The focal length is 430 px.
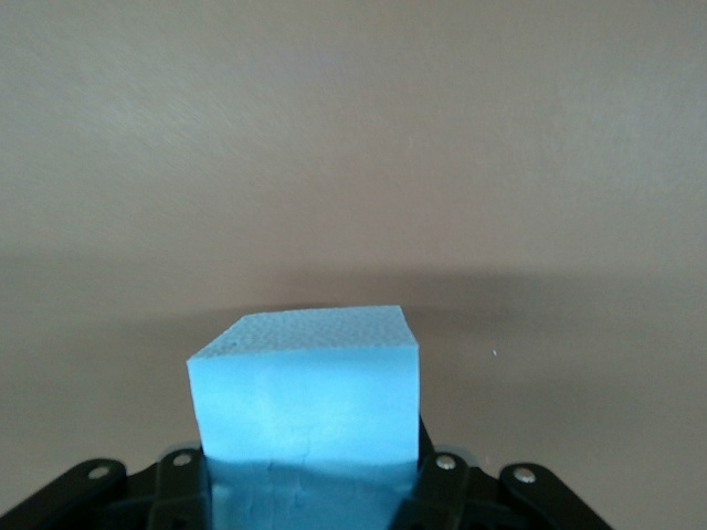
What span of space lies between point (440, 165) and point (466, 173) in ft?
0.04

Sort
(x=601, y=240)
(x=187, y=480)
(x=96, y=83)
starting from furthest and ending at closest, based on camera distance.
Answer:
(x=601, y=240) > (x=96, y=83) > (x=187, y=480)

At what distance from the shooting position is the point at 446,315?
203mm

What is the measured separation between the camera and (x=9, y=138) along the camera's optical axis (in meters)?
0.18

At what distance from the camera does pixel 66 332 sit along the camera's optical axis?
19.5cm

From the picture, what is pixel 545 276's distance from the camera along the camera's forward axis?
20.3 cm

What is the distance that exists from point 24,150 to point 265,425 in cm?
16.5

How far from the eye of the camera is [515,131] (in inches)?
7.56

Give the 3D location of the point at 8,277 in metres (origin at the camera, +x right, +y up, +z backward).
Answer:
(-0.156, -0.005, -0.189)

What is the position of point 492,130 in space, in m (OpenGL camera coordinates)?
(0.061, 0.061, -0.191)

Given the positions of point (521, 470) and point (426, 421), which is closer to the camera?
point (521, 470)

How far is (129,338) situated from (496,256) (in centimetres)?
17.5

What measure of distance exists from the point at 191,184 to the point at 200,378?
107mm

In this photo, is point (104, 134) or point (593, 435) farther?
point (593, 435)

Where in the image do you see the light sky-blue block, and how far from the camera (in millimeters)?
[307, 410], 111 millimeters

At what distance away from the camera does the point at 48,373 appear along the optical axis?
0.647 ft

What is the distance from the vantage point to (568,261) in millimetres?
203

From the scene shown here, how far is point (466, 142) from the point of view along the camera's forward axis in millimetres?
191
